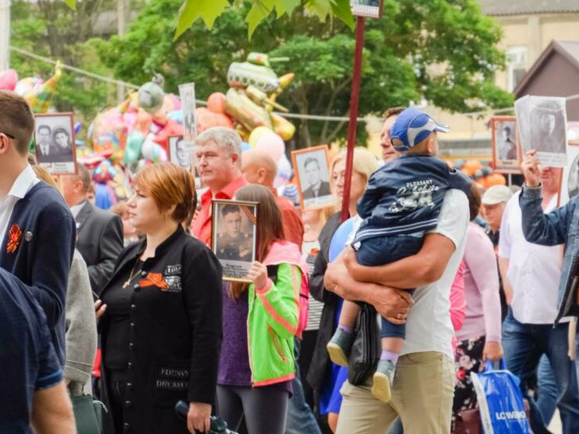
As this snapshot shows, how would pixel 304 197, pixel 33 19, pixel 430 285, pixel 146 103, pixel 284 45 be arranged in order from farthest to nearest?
pixel 33 19 > pixel 284 45 > pixel 146 103 > pixel 304 197 > pixel 430 285

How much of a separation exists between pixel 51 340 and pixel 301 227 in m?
4.28

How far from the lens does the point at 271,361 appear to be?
7573 mm

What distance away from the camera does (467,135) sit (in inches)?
2462

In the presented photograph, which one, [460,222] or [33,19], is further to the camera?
[33,19]

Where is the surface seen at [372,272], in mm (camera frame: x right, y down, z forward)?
(337, 227, 6279)

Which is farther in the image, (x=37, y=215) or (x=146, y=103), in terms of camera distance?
(x=146, y=103)

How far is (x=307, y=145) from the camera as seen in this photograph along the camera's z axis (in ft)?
140

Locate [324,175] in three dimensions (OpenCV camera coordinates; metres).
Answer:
(0.24, -0.28, 10.53)

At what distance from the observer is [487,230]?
12584mm

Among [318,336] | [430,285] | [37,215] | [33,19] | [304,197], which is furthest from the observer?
[33,19]

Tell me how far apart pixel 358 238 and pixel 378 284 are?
256 millimetres

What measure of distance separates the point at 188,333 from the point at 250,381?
1274 millimetres

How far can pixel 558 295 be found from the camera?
32.3 ft

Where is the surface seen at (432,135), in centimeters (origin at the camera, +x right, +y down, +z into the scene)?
(59, -34, 641)

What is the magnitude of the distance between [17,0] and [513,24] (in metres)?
26.9

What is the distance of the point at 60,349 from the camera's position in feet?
17.9

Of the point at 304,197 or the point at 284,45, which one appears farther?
the point at 284,45

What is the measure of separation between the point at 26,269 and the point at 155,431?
4.29 feet

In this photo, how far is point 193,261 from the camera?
21.3 feet

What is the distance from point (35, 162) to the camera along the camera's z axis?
9122 mm

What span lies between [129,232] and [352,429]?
6684mm

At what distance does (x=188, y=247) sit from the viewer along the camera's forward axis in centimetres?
656
